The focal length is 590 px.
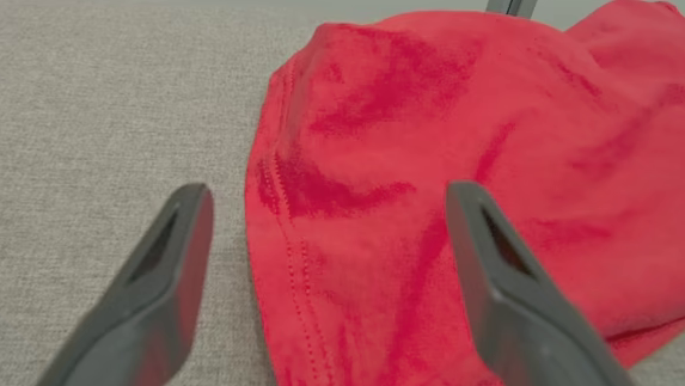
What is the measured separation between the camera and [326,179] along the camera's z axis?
21.9 cm

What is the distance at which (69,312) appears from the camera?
18.8 cm

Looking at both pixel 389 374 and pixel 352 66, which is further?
pixel 352 66

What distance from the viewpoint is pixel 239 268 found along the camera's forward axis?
208 millimetres

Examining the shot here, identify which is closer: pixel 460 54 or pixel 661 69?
pixel 460 54

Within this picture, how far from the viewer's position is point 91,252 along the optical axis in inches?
8.09

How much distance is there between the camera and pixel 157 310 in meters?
0.079

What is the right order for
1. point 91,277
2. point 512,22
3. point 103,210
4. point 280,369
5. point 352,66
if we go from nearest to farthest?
point 280,369
point 91,277
point 103,210
point 352,66
point 512,22

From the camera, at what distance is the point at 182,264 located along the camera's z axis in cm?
8.6

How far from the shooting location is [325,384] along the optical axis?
0.166 m

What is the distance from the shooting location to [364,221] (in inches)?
8.13

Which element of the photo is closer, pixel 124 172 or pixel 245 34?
pixel 124 172

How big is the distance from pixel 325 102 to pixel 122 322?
16.7 centimetres

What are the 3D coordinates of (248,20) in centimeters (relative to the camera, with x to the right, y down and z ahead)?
(-6.1, -11.1, 37.4)

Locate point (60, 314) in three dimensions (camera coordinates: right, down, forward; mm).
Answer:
(-86, 37, 187)

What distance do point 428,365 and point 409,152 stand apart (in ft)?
0.277

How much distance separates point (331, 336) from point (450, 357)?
3.7 centimetres

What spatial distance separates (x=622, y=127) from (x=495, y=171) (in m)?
0.072

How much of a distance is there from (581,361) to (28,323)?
16.7cm

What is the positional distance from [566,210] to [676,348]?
0.059 m

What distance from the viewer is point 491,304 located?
82 millimetres

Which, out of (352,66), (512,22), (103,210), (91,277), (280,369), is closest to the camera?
(280,369)

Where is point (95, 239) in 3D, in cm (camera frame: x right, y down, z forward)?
(-8.6, 1.6, 20.9)
